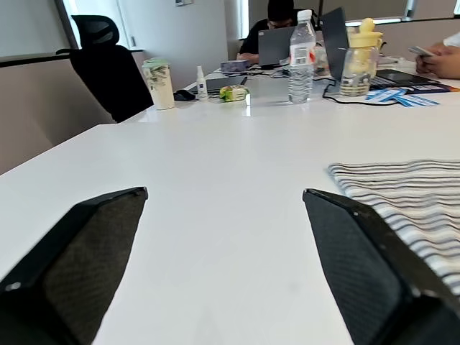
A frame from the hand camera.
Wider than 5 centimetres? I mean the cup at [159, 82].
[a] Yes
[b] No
[a]
